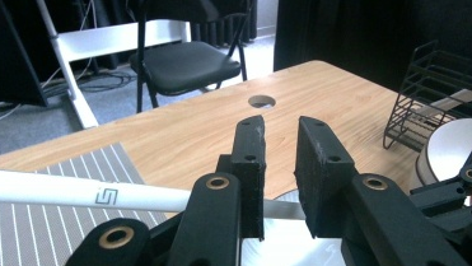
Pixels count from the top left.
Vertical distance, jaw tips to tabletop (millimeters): 172
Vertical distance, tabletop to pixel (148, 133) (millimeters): 0
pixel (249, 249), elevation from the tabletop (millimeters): 29
